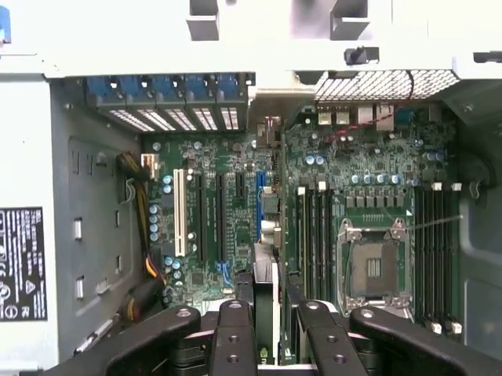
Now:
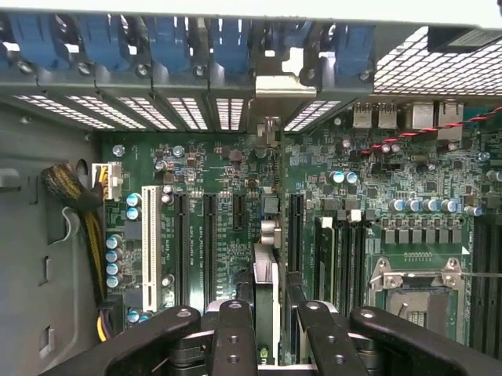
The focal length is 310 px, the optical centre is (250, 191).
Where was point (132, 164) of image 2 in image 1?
[165, 156]
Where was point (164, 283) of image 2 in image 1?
[189, 237]
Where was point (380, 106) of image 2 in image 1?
[337, 109]
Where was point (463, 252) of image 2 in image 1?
[407, 214]
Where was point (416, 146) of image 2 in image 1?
[367, 136]
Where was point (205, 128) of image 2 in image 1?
[216, 128]
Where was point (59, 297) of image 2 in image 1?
[123, 239]
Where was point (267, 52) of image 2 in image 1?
[247, 82]
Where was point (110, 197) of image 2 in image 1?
[153, 176]
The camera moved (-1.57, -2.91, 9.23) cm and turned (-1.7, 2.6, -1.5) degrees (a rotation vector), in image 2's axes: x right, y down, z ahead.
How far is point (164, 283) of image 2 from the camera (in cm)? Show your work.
In image 1: (189, 237)
Lens distortion: small
With the camera's turn undone = (189, 237) rotated by (1.7, -2.6, 1.5) degrees = (173, 226)
Disparity in y = 226 - 283 = -57 px
Pixels from centre = 226 - 191 = 35 px
Depth = (focal length * move down - pixels from centre * move ahead) / disparity = (310 * (-2.91) - 35 * 9.23) / (-57) = (-902.1 - 323.05) / (-57) = -1225.15 / (-57) = 21.5 cm
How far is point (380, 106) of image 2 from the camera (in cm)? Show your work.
In image 1: (337, 109)
Lens distortion: small
With the camera's turn undone = (337, 109) rotated by (1.7, -2.6, 1.5) degrees = (325, 102)
Disparity in x = 325 - 380 = -55 px
Pixels from centre = 325 - 250 = 75 px
Depth = (focal length * move right - pixels from centre * move ahead) / disparity = (310 * (-1.57) - 75 * 9.23) / (-55) = (-486.7 - 692.25) / (-55) = -1178.95 / (-55) = 21.4 cm
